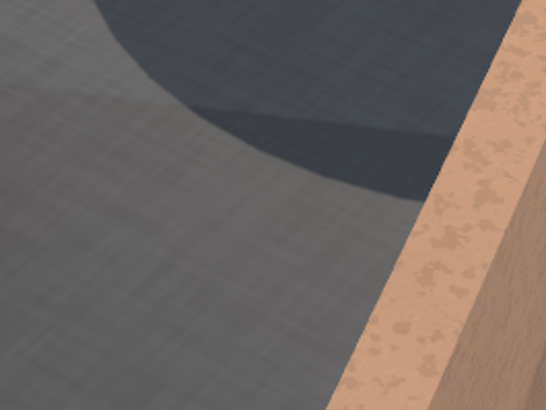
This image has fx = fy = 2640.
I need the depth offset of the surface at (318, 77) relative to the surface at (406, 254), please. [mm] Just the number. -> 401
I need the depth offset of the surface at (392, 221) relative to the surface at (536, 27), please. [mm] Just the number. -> 310
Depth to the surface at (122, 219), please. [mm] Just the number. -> 704
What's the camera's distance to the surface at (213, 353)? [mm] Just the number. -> 667
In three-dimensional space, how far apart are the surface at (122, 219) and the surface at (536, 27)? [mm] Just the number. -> 311
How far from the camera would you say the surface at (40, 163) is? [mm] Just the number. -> 719
